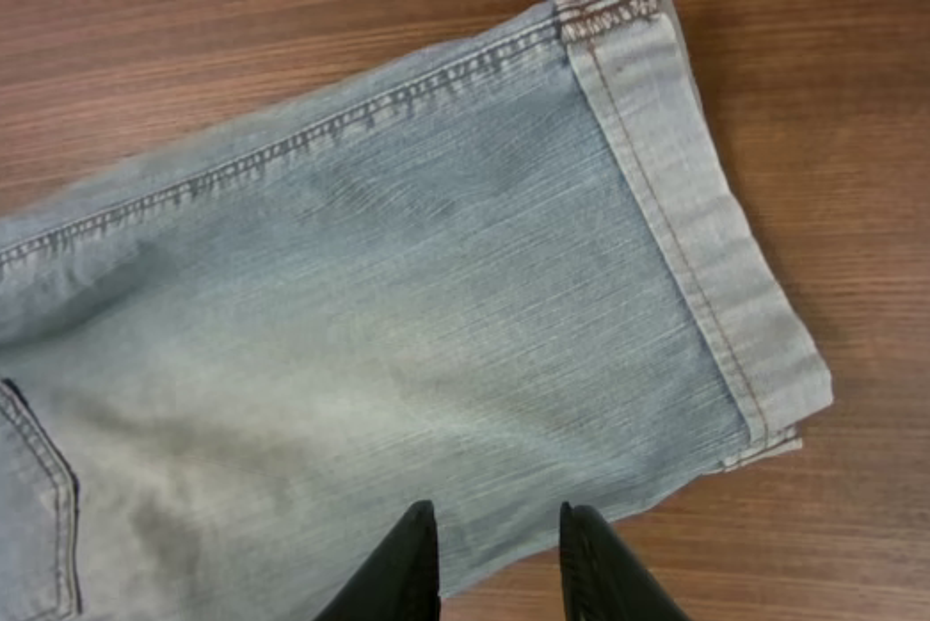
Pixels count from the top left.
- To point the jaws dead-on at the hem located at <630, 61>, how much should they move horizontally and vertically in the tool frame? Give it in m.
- Right 0.046 meters, up 0.069 meters.
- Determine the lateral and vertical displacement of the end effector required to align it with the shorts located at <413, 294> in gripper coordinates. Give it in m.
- Left 0.044 meters, down 0.024 meters.
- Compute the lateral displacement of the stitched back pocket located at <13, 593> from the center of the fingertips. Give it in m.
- Left 0.252 meters.
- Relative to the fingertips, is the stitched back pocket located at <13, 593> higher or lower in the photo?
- Lower.
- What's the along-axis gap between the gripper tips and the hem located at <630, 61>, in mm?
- Approximately 177 millimeters.
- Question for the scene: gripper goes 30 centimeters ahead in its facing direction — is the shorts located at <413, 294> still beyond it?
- No.
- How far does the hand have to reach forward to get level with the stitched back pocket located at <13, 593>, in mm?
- Approximately 131 millimeters.
